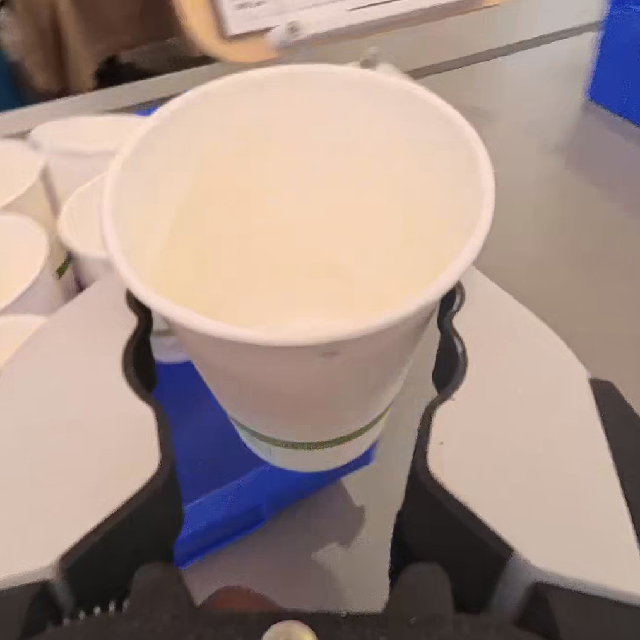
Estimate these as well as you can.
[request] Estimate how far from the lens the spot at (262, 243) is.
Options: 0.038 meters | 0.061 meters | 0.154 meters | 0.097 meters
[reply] 0.154 meters
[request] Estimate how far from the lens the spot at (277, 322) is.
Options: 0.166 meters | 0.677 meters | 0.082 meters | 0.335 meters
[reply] 0.166 meters
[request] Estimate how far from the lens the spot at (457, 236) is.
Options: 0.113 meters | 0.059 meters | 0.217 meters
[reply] 0.113 meters
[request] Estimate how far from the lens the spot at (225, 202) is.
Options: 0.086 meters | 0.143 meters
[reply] 0.143 meters
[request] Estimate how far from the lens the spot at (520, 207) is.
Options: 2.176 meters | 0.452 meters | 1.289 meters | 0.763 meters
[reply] 0.452 meters
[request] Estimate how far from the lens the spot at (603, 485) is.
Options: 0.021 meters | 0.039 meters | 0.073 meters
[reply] 0.073 meters
